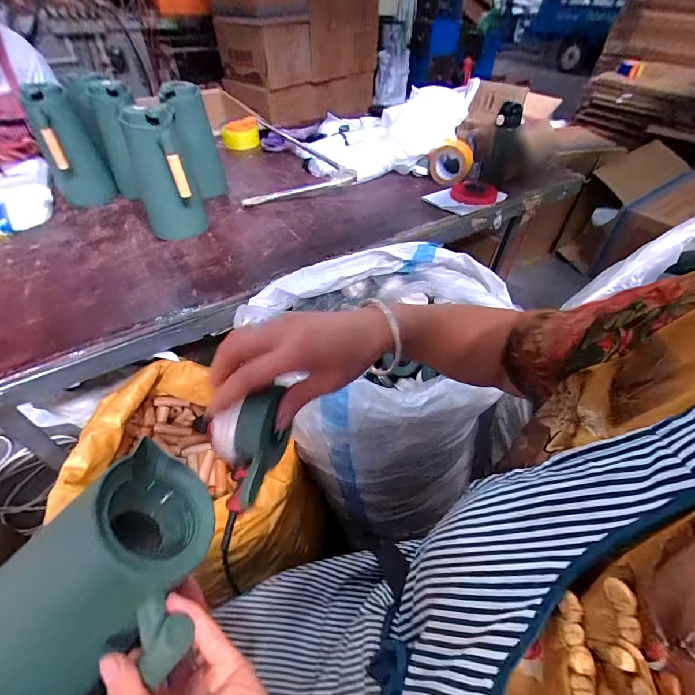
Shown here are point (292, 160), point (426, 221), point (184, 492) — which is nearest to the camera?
point (184, 492)

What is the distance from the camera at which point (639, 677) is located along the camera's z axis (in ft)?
0.440

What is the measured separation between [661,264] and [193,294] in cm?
89.5

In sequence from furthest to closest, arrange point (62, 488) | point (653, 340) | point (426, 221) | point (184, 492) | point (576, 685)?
1. point (426, 221)
2. point (62, 488)
3. point (184, 492)
4. point (653, 340)
5. point (576, 685)

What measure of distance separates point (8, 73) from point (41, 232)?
31.92 inches

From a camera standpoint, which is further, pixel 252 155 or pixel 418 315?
pixel 252 155

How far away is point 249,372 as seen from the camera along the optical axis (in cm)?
27.0

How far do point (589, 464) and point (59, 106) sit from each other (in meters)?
1.253

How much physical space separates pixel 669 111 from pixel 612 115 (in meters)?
0.289

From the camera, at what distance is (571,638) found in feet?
0.524

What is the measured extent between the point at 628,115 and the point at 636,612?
2.794m

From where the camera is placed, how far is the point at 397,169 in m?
1.094

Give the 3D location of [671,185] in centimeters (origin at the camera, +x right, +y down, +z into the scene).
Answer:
(148.8, -74.7, 164.6)

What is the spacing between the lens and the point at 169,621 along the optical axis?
9.23 inches

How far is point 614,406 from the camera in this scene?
22.2 cm

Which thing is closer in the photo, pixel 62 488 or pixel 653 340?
pixel 653 340

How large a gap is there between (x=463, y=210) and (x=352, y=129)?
63.5 centimetres

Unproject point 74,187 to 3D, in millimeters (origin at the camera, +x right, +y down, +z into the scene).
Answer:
(-709, -415, 928)

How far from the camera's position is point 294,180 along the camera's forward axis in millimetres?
1266

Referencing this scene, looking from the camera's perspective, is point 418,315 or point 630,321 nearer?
point 630,321

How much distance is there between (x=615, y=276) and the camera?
2.185 feet

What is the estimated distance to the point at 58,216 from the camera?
94.9 centimetres

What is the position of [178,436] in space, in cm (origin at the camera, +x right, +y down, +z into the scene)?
(-37.6, 19.9, 79.7)
